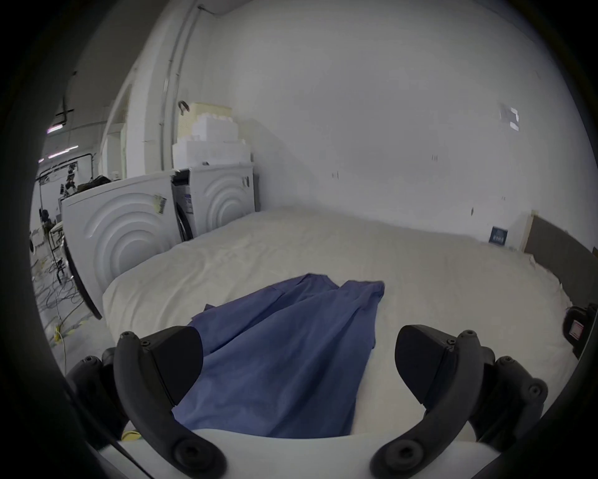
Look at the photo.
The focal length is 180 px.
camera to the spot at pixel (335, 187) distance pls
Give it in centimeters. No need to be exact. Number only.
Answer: 115
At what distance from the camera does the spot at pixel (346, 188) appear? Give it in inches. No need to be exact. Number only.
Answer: 44
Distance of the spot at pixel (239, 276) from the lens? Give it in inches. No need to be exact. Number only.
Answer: 19
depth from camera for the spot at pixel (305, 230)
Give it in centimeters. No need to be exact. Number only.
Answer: 83
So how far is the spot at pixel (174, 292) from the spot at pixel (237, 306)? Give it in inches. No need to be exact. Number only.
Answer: 8
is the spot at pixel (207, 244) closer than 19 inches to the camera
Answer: No
